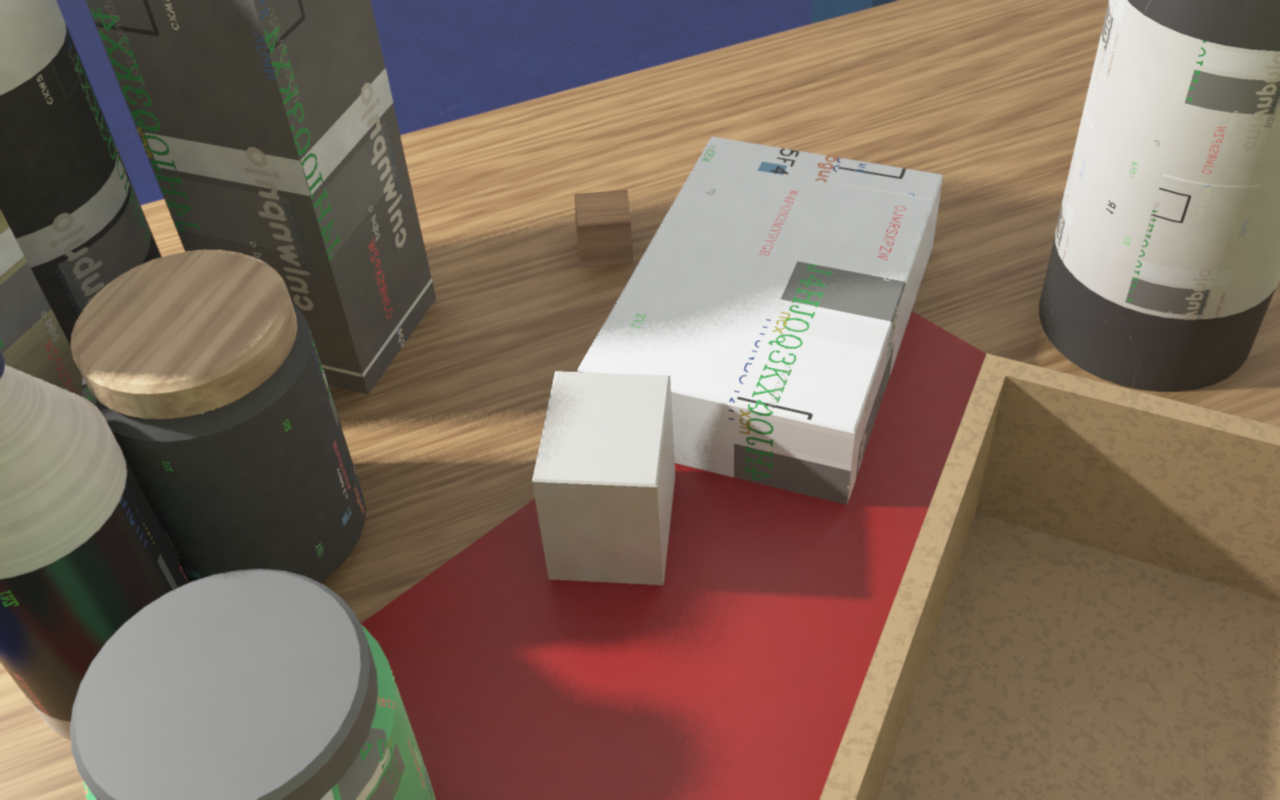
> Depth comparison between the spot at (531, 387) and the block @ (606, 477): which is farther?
the spot at (531, 387)
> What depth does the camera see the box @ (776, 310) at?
around 49.6cm
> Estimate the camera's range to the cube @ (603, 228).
around 57.1cm
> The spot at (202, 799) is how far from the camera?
around 30.2cm
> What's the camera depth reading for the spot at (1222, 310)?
around 48.1cm
